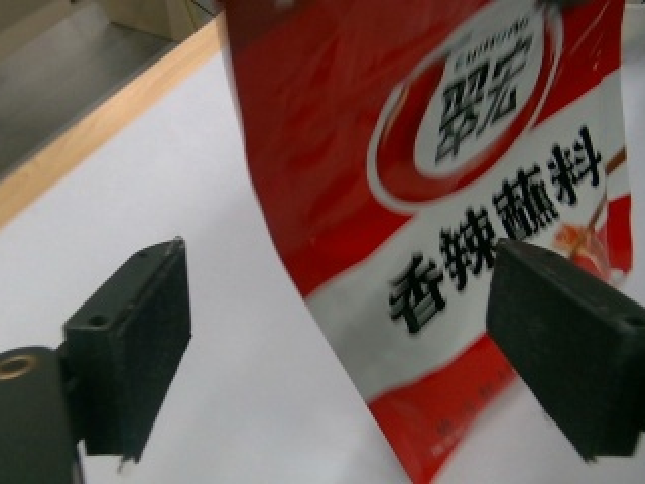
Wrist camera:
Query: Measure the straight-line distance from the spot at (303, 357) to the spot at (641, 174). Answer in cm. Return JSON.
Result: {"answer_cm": 24.1}
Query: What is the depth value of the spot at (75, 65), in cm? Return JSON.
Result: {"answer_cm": 165.3}
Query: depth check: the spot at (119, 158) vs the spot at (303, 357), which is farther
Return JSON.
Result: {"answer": "spot at (119, 158)"}
